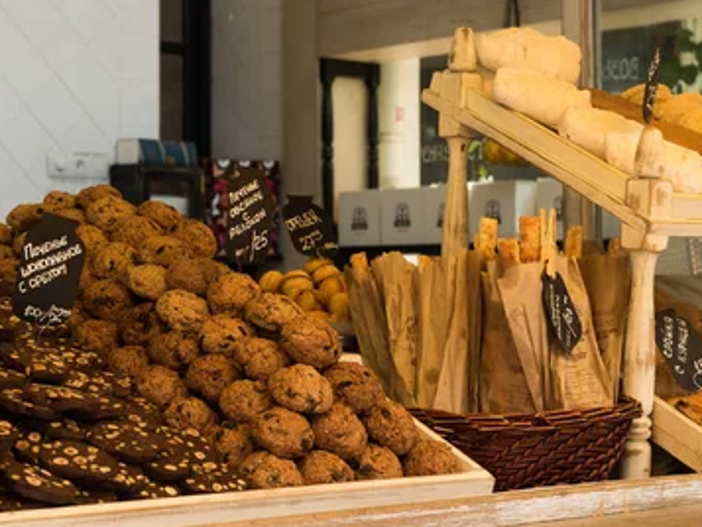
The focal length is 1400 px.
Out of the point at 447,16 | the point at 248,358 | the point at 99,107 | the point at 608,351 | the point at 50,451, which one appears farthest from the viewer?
the point at 447,16

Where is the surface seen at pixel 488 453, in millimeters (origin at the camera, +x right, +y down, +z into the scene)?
(180, 249, 1836)

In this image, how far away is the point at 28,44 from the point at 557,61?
3.17m

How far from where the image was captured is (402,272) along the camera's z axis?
6.99ft

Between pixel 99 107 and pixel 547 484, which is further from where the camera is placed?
pixel 99 107

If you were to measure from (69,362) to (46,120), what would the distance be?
12.3ft

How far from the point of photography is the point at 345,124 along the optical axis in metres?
6.98

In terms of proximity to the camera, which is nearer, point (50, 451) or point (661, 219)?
point (50, 451)

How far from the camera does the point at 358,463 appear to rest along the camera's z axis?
1656 mm

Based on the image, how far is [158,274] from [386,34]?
4.84 meters

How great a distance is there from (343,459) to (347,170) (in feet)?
17.5

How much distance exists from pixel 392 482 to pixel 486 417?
0.30m

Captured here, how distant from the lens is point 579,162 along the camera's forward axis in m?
2.12

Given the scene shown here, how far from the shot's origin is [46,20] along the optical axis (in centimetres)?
528

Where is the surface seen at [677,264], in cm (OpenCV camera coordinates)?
(76, 0, 325)

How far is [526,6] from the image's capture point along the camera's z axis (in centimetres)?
599

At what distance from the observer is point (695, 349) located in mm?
2123

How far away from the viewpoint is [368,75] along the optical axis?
712 cm

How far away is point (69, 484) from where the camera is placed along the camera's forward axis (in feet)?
4.53

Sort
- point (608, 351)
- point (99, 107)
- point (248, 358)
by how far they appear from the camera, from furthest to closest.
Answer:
point (99, 107) → point (608, 351) → point (248, 358)

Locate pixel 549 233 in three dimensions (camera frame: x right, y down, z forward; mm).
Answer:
(299, -46, 2113)

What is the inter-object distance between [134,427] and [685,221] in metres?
0.88

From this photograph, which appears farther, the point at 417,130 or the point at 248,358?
the point at 417,130
